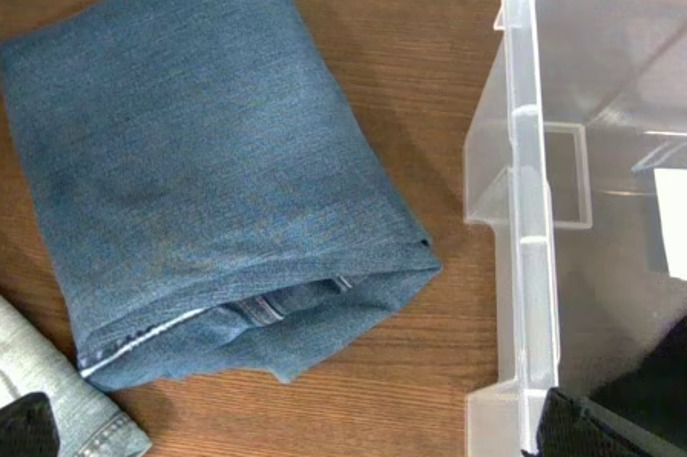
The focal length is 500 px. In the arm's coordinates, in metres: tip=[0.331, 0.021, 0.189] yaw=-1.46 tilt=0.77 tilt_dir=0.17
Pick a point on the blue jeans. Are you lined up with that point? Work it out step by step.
Blue jeans: at (236, 240)
Where the gripper would land if lowered straight down: (317, 407)
Error right in the picture ≈ -0.039 m
Error up in the picture ≈ 0.080 m
Picture right, in the arm's axes = (cos(yaw), sin(yaw)) = (cos(-1.46), sin(-1.46)) = (0.111, -0.994)
Picture up, in the arm's axes = (-sin(yaw), cos(yaw)) = (0.994, 0.111)
Move = error right × picture right + error up × picture up = -0.039 × (0.111, -0.994) + 0.080 × (0.994, 0.111) = (0.075, 0.048) m
New position = tip + move = (0.331, 0.021) + (0.075, 0.048) = (0.406, 0.069) m
Length of the move = √(0.075² + 0.048²) = 0.089 m
Lined up (within 0.02 m)? 0.089 ≥ 0.02, so no
